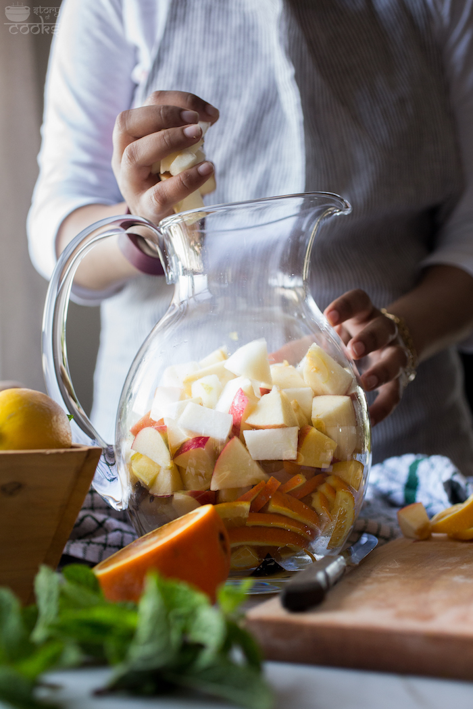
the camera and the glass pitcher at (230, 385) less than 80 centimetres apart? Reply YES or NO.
YES
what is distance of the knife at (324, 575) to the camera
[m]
Around 0.460 metres.
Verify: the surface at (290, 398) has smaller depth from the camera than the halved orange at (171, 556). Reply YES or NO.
NO
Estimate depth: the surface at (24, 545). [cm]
Roughly 48.8 centimetres from the viewpoint.
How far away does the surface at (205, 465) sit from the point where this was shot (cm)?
It's about 50.4 centimetres away.
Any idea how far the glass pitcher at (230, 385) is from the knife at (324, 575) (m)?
0.121 metres or so.
